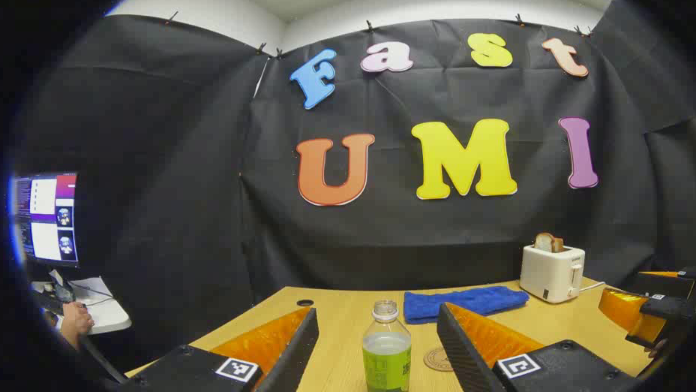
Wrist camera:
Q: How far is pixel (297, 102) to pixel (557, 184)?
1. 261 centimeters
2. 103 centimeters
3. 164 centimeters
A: 2.
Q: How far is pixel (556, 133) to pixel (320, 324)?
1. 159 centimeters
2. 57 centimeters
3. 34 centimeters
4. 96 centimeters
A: 4.
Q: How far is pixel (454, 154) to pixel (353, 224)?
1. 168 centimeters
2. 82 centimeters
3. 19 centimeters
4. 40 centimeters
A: 4.
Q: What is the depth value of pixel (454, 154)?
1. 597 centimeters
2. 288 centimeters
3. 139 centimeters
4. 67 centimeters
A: 4.
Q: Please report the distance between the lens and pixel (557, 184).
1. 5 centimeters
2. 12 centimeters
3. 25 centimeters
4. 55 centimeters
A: 4.
